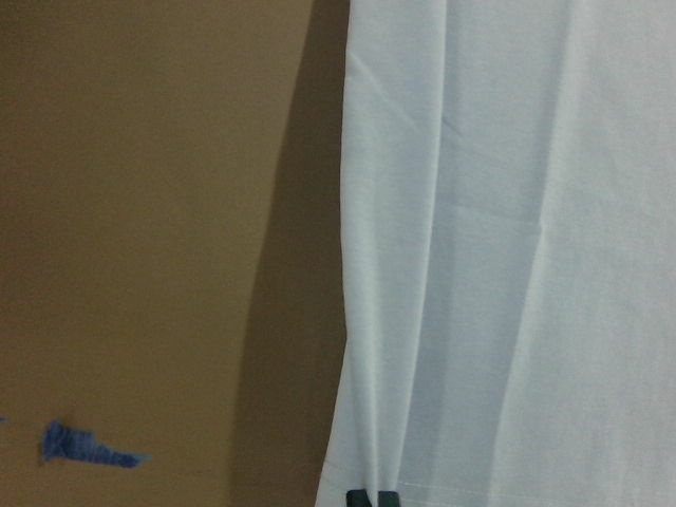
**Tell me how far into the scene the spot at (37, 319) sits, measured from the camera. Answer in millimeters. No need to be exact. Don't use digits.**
one hundred sixty-five millimetres

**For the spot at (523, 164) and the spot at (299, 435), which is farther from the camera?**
the spot at (523, 164)

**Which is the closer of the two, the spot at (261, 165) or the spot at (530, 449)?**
the spot at (261, 165)

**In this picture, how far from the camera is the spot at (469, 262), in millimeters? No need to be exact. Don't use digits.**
two hundred twelve millimetres

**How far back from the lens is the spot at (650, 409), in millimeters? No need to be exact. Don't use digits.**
two hundred thirty-seven millimetres

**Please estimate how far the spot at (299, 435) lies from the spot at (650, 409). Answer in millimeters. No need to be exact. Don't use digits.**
one hundred seventy-three millimetres

